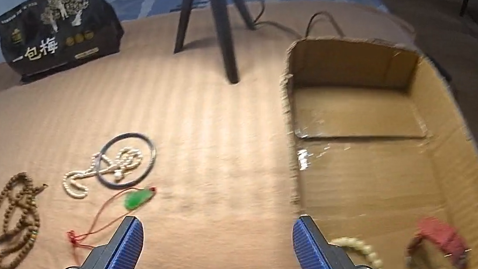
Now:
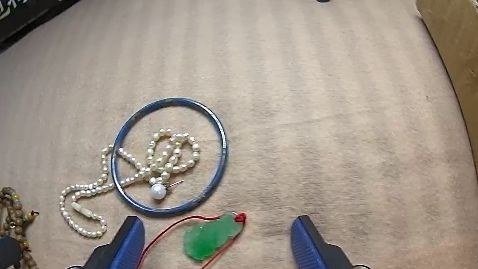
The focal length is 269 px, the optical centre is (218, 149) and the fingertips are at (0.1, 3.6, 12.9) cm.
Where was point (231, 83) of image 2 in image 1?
[164, 128]
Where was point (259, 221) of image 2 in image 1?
[161, 192]
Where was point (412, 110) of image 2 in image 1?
[257, 145]
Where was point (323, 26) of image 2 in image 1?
[223, 99]
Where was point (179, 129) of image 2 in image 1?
[134, 148]
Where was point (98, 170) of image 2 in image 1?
[88, 164]
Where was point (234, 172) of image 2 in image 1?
[155, 169]
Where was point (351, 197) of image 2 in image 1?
[209, 184]
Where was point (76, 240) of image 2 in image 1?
[69, 199]
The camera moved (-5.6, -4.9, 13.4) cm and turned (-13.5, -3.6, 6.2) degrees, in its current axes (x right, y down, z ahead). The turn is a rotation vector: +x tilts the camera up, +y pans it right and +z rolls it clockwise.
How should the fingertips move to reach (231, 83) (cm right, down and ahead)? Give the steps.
In image 1: (164, 128)
Lens distortion: small
Corrected for the turn = (164, 128) rotated by (13.5, 3.6, -6.2) degrees = (174, 68)
Disparity in x = 174 - 231 = -57 px
Pixels from centre = 174 - 218 = -44 px
Depth = (focal length · move right - pixels from centre · move ahead) / disparity = (269 · (-5.6) - (-44) · 13.4) / (-57) = (-1506.4 - (-589.6)) / (-57) = -916.8 / (-57) = 16.1 cm
Right of the camera ≈ 0.8 cm
Down from the camera ≈ -4.1 cm
Offset = (right, down, depth) - fingertips = (0.8, -4.1, 16.1) - (0.1, 3.6, 12.9) = (0.7, -7.7, 3.2) cm
Would the fingertips close on that exact spot? no
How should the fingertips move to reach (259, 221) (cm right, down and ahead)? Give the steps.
In image 1: (161, 192)
Lens distortion: small
Corrected for the turn = (161, 192) rotated by (13.5, 3.6, -6.2) degrees = (181, 133)
Disparity in y = 133 - 221 = -88 px
Pixels from centre = 133 - 149 = -16 px
Depth = (focal length · move down - pixels from centre · move ahead) / disparity = (269 · (-4.9) - (-16) · 13.4) / (-88) = (-1318.1 - (-214.4)) / (-88) = -1103.7 / (-88) = 12.5 cm
Right of the camera = (x - centre x) · depth / focal length = (259 - 218) · 12.5 / 269 = 1.9 cm
Down from the camera = (y - centre y) · depth / focal length = (221 - 149) · 12.5 / 269 = 3.3 cm
Offset = (right, down, depth) - fingertips = (1.9, 3.3, 12.5) - (0.1, 3.6, 12.9) = (1.8, -0.3, -0.4) cm
Would the fingertips close on that exact spot? yes
